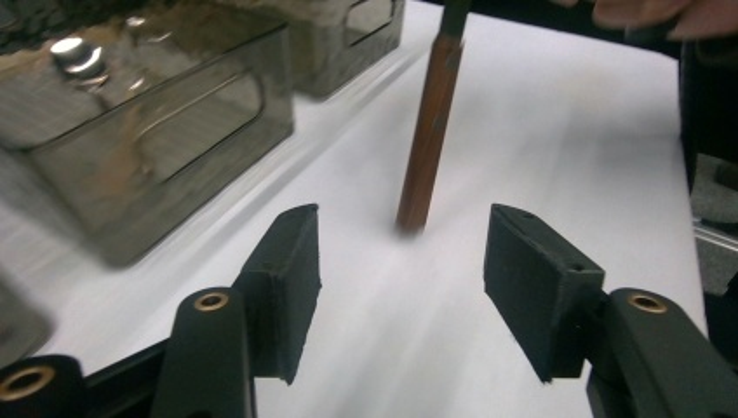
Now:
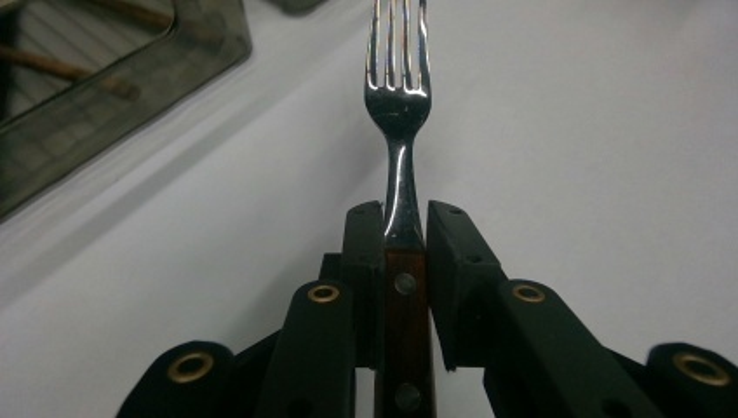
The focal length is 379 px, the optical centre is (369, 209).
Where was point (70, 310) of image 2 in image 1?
out of view
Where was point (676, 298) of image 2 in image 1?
out of view
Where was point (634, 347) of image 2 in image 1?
out of view
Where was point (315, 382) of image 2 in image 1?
on the gripper
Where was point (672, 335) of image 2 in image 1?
out of view
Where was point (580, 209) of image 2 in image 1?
out of view
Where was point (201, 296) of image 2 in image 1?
out of view
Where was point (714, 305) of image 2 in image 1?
out of view
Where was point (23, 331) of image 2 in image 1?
out of view
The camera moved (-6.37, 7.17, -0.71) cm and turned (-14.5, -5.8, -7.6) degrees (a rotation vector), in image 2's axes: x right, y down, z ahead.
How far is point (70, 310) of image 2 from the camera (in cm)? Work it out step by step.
In image 1: out of view, so can't triangulate
Estimated depth: about 12.7 cm
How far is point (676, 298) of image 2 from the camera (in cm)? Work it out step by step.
In image 1: out of view, so can't triangulate
Estimated depth: about 14.1 cm
